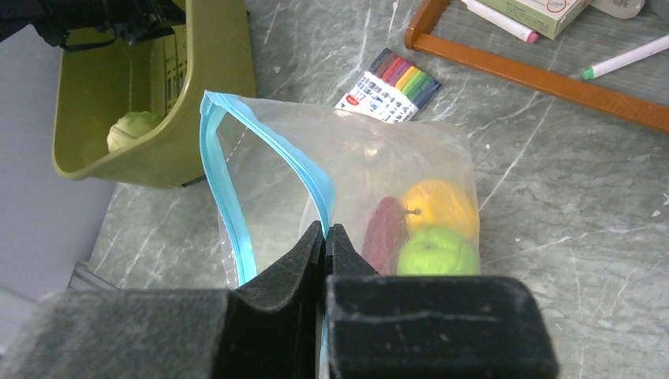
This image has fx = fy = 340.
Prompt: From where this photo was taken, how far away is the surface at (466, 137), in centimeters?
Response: 40.0 centimeters.

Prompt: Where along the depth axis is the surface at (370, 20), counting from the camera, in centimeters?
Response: 50.0 centimeters.

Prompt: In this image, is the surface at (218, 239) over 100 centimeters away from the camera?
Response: No.

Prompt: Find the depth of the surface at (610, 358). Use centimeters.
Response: 30.2 centimeters.

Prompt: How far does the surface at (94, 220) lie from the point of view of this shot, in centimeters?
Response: 68.3 centimeters.

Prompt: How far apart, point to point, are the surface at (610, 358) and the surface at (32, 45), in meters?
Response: 0.872 meters.

